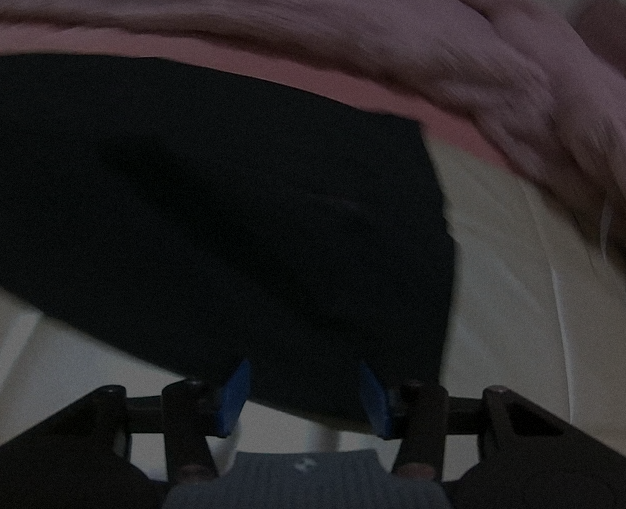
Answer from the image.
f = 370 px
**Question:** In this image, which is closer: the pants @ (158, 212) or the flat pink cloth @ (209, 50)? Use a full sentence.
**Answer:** Between the pants @ (158, 212) and the flat pink cloth @ (209, 50), the lens is nearest to the pants.

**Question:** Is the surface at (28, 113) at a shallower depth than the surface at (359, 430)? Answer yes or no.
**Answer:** no

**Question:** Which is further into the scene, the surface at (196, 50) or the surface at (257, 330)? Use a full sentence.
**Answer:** Comparing the surface at (257, 330) and the surface at (196, 50), the more distant object is the surface at (196, 50).

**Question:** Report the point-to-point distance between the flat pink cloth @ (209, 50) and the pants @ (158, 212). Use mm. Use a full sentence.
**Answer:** The distance separating the flat pink cloth @ (209, 50) and the pants @ (158, 212) is roughly 316 mm.

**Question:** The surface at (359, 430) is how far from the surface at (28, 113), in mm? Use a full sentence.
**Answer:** The straight-line distance between the surface at (28, 113) and the surface at (359, 430) is 428 mm.

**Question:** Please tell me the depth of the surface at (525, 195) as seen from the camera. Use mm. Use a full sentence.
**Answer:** The surface at (525, 195) is at a depth of 406 mm.

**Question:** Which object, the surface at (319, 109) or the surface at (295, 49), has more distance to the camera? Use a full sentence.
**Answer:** For the surface at (319, 109) versus the surface at (295, 49), the deeper object is the surface at (295, 49).

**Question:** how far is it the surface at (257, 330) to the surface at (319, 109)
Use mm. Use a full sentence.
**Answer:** A straight line from the surface at (257, 330) to the surface at (319, 109) would be 269 mm long.

